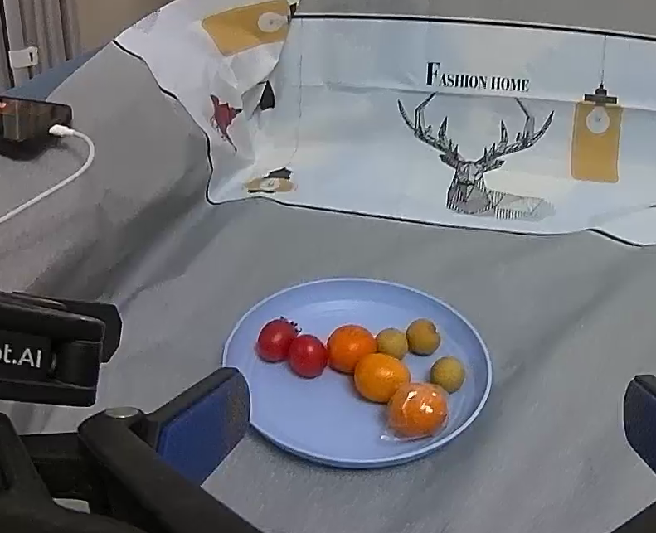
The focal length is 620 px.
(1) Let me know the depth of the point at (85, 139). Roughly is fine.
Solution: Approximately 20 inches.
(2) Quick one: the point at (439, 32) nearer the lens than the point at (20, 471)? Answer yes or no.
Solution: No.
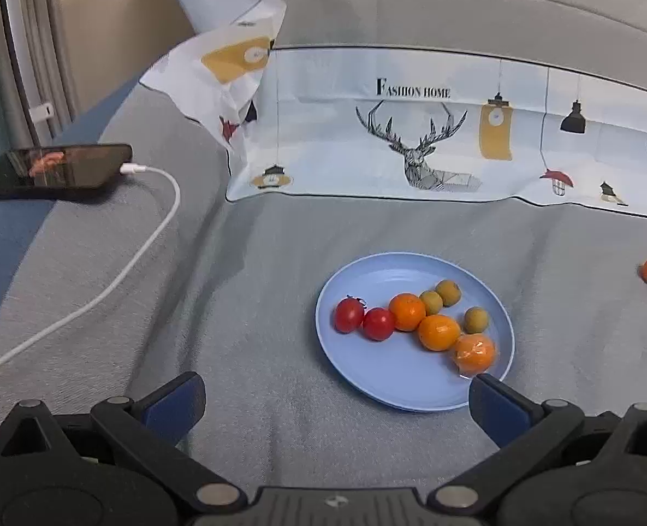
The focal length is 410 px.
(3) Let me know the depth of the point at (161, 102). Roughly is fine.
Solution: Approximately 17 inches.
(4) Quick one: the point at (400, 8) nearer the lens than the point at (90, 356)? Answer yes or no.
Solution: No.
